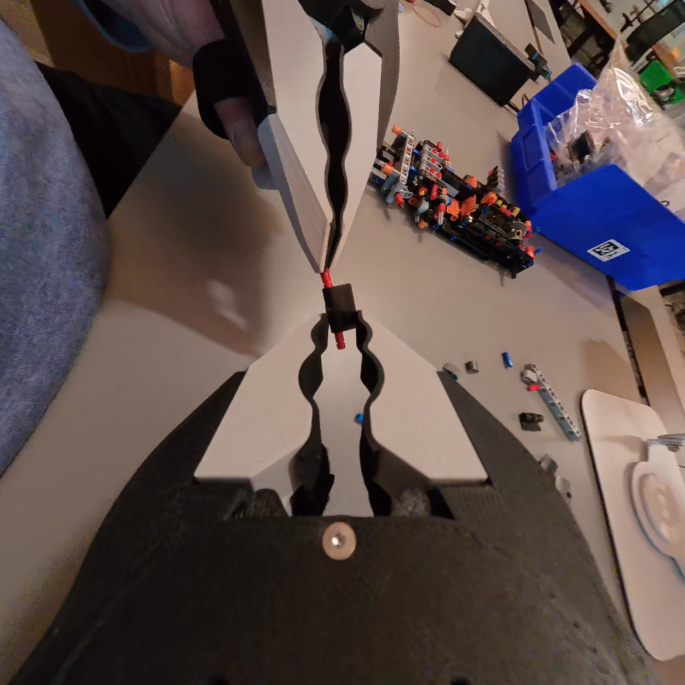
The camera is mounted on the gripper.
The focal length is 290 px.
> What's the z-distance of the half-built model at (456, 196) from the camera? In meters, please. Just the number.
0.307
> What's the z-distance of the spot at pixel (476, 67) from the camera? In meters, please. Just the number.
0.472
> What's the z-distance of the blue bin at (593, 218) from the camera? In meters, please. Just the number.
0.362
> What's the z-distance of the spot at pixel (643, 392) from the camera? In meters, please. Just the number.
0.386
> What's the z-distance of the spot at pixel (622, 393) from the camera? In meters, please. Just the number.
0.356
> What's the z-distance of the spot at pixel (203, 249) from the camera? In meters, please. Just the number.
0.192
